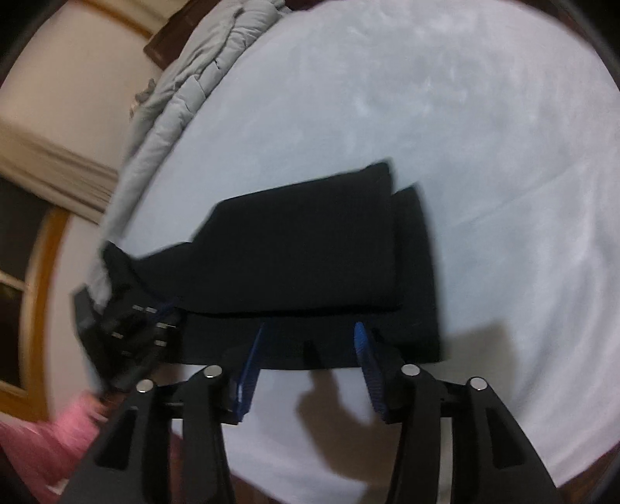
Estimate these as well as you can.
Operator: Where along the depth axis is the bed at pixel (465, 154), counting from the camera?
Robot: about 13.7 cm
Operator: What's the camera's distance to the spot at (130, 110)?
Robot: about 132.1 cm
Operator: Checking: how far is the bed at pixel (465, 154) from the spot at (122, 328)?
Robot: about 39.3 cm
Operator: Which would the camera see as farther away: the spot at (140, 161) or the spot at (341, 448)?
Robot: the spot at (140, 161)
Operator: depth of the spot at (309, 135)
Robot: about 25.8 cm
Operator: Distance of the spot at (122, 328) from the lens?
Robot: about 22.1 cm
Operator: Find the depth of the spot at (358, 439).
Robot: about 12.3 cm
Operator: What depth does the camera see the spot at (437, 160) at?
Robot: about 15.1 cm
